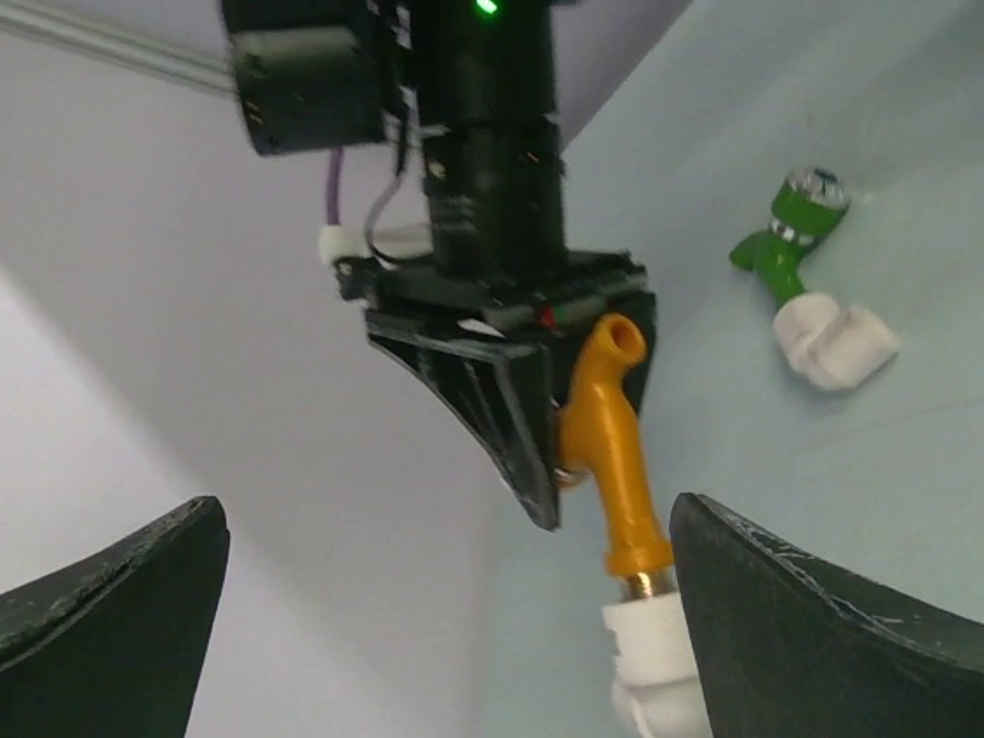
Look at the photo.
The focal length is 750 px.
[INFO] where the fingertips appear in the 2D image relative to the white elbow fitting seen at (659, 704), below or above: above
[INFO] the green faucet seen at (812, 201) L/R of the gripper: right
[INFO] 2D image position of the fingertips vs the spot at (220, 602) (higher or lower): higher
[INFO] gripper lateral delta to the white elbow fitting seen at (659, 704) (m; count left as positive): -0.07
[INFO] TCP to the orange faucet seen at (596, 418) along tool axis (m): 0.10
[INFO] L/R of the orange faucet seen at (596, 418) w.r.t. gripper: right
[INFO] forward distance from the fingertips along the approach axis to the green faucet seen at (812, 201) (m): 0.28
